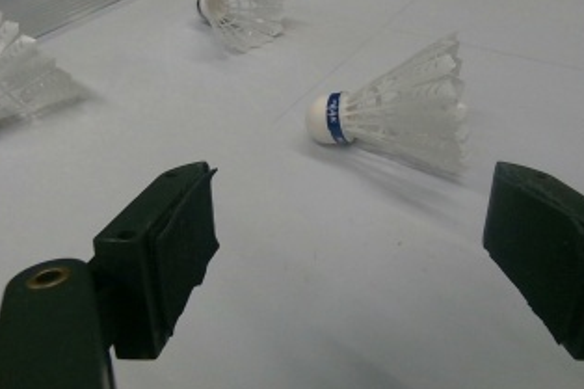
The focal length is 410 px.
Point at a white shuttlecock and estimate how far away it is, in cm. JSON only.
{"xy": [398, 116], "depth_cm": 17.4}
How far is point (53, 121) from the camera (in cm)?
25.2
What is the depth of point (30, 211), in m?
0.199
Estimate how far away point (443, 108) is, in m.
0.159
